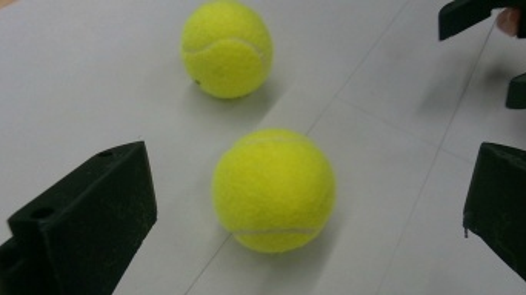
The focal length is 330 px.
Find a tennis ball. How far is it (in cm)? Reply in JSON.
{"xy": [274, 175], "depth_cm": 15.4}
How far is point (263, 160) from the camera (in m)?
0.157
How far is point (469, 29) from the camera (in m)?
0.351
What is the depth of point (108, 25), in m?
0.302
